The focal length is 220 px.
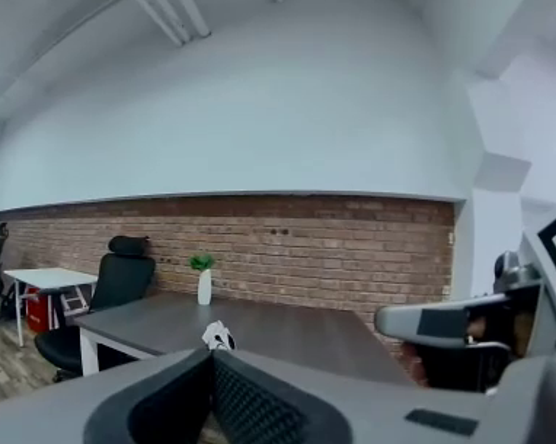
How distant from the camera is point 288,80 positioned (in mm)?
1356

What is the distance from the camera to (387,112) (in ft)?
4.21

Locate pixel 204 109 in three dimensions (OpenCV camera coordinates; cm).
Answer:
(-46.2, -78.4, 137.9)

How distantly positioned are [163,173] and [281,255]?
955mm

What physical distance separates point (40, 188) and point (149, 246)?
1680 mm

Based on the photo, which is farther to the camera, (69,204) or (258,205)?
(69,204)

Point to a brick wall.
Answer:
[325,255]

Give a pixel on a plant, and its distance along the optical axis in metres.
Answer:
(203, 283), 1.133 metres

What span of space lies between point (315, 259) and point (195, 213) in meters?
0.84

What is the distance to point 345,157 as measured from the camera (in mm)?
1267

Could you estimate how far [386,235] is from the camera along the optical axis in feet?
4.40

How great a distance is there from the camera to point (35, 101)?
5.610 feet

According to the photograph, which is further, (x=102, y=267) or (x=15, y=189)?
(x=15, y=189)

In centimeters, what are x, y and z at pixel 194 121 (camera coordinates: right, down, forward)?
(-53.6, -70.6, 137.5)

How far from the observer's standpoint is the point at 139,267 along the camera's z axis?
126.8 centimetres

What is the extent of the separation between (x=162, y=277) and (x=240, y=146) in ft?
3.48

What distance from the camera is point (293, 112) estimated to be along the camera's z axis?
132.5 cm

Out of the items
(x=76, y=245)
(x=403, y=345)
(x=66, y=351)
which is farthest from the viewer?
(x=76, y=245)

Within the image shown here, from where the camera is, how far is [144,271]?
1.25m
